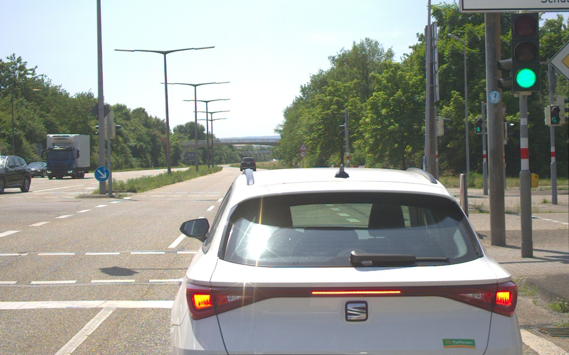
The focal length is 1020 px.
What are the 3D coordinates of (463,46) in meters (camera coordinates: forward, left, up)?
(60.21, -10.75, 7.51)

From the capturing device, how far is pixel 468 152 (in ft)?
199

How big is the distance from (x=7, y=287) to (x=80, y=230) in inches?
372

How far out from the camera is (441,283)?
170 inches

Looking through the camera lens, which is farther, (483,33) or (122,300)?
(483,33)

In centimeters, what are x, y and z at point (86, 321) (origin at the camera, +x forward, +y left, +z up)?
(948, 183, -137)

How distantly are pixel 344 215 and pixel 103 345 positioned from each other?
411cm

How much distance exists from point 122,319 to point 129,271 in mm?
4193

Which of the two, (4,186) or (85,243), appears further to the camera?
(4,186)

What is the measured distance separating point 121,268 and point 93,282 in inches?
60.0

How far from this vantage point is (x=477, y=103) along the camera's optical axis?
163ft

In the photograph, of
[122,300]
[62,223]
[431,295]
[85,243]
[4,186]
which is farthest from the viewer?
[4,186]

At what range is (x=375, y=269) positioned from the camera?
432 centimetres

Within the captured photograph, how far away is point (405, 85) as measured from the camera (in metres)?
64.7

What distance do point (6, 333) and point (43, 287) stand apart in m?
3.23

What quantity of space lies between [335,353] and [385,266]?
16.8 inches

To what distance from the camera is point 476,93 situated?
49793mm

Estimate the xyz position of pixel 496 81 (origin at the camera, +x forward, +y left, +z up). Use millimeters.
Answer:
(58565, -12313, 5316)

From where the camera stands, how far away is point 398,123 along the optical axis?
63.0 m

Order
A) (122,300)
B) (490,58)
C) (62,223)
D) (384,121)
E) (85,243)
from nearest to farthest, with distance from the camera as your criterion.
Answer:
(122,300) → (85,243) → (62,223) → (490,58) → (384,121)

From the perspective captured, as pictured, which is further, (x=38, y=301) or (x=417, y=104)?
(x=417, y=104)

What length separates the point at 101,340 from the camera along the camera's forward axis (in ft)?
27.7

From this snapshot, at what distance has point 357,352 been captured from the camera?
4.23 m
